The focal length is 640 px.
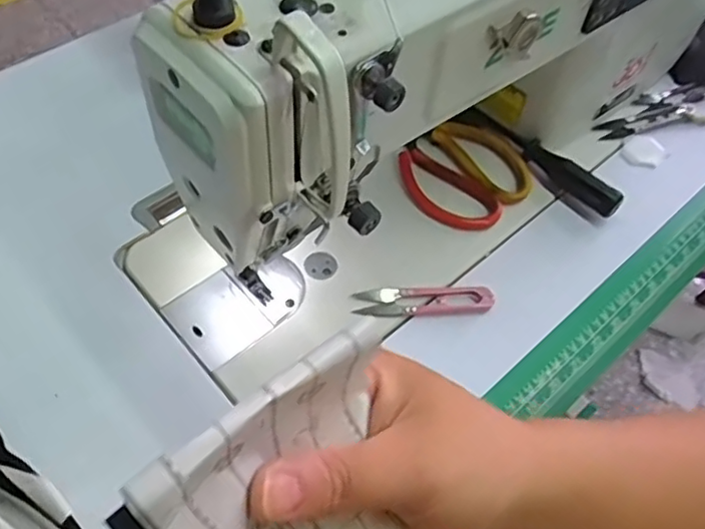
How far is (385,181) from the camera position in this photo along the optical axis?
52.5 cm

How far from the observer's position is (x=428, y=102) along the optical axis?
1.179 feet

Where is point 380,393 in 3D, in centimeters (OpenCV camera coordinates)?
(0.9, 4.4, 21.9)

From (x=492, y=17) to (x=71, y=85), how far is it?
36.7 centimetres

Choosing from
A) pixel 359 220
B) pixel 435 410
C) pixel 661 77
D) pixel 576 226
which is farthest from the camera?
pixel 661 77

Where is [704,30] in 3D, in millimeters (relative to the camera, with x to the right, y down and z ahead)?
(351, -233, 644)

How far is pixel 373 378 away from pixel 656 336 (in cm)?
128.3

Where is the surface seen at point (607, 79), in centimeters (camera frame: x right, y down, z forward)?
(20.7, -15.0, 52.5)

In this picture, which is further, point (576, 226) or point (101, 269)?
point (576, 226)

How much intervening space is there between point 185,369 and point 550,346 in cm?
25.3

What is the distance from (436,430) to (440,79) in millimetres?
209

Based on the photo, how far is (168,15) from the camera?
29.1cm

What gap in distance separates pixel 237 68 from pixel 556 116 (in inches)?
13.06

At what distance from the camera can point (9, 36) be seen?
1.773m

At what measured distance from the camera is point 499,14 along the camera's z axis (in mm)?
340

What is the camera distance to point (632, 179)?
1.932 ft

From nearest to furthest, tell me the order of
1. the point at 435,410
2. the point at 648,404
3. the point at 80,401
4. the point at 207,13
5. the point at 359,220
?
the point at 435,410 → the point at 207,13 → the point at 359,220 → the point at 80,401 → the point at 648,404

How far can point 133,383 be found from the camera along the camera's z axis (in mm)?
421

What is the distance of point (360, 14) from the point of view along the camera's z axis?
30.1cm

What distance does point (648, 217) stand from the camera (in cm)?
55.4

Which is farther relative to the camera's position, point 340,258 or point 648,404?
point 648,404

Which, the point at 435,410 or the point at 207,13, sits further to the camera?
the point at 207,13

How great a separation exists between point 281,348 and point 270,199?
0.154 meters
